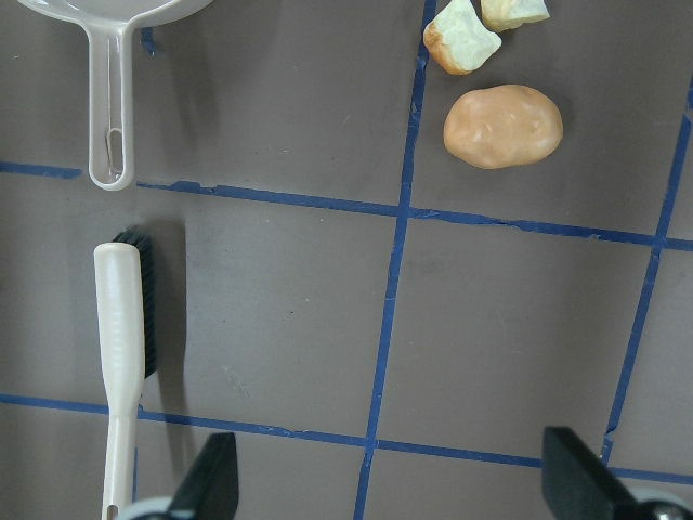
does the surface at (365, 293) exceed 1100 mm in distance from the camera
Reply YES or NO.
NO

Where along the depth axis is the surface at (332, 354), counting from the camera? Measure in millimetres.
497 mm

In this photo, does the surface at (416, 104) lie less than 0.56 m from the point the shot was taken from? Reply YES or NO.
YES

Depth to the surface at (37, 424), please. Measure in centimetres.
52.5 cm

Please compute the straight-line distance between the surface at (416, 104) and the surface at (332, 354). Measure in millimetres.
248 mm

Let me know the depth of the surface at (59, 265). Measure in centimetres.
48.9 cm

